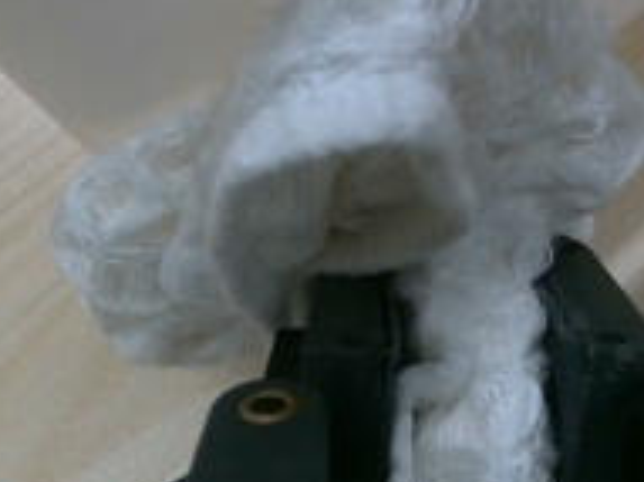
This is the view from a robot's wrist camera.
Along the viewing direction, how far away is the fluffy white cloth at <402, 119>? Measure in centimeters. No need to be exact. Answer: roughly 7 centimeters
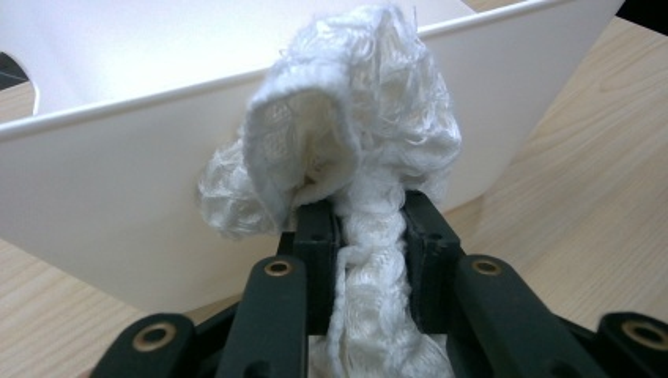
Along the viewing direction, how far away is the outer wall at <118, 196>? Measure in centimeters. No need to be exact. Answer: roughly 12 centimeters
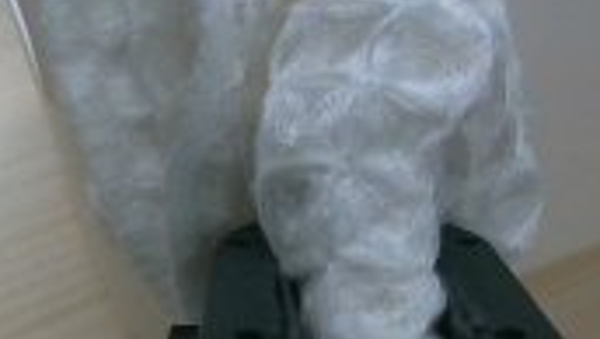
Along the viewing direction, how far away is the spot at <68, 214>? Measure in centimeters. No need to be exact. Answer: roughly 27 centimeters
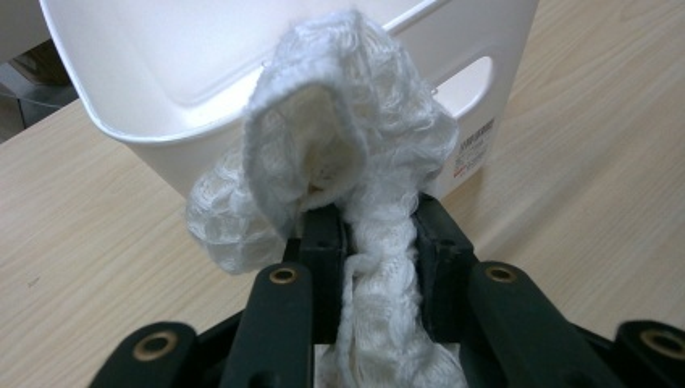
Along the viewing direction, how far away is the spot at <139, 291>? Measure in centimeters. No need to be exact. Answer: roughly 24 centimeters
